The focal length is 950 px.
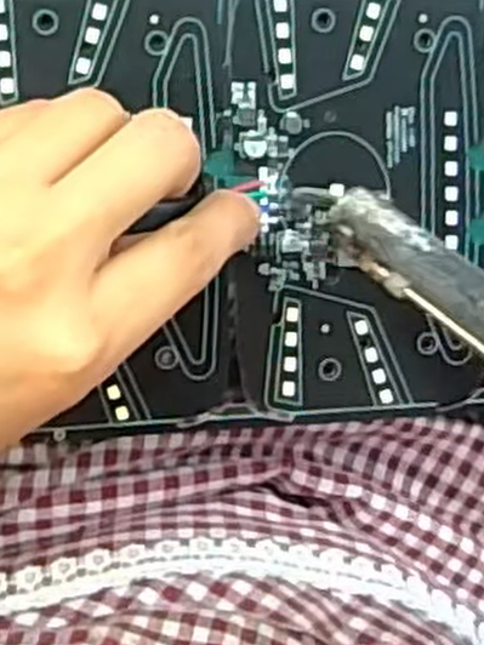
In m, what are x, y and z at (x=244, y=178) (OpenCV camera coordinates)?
(0.001, -0.042, 0.278)

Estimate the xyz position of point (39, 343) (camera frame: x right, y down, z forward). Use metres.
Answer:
(-0.043, 0.004, 0.204)

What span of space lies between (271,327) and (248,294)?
12mm

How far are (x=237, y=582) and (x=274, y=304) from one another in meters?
0.123

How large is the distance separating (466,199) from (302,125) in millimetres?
56

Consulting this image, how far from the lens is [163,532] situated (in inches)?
15.03

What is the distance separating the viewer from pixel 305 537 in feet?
1.291

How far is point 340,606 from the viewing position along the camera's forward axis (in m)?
0.366

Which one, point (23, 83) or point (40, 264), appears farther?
point (23, 83)

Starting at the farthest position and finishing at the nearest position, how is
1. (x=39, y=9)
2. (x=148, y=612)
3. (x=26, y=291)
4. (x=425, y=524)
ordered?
1. (x=425, y=524)
2. (x=148, y=612)
3. (x=39, y=9)
4. (x=26, y=291)

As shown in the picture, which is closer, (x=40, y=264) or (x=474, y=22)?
(x=40, y=264)

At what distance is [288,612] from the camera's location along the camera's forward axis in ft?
1.149

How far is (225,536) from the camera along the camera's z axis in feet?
1.250

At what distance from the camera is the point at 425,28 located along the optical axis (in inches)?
10.85

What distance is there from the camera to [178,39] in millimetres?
266

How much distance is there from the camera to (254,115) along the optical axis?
0.898 feet

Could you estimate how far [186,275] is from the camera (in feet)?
0.760

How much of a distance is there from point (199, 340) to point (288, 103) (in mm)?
75

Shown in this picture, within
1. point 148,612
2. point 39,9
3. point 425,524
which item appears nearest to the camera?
point 39,9

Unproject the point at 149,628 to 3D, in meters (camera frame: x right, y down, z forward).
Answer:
(-0.029, 0.096, 0.321)

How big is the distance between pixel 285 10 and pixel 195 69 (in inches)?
1.24

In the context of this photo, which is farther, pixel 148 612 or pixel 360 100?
pixel 148 612

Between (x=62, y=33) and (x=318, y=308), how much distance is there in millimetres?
110
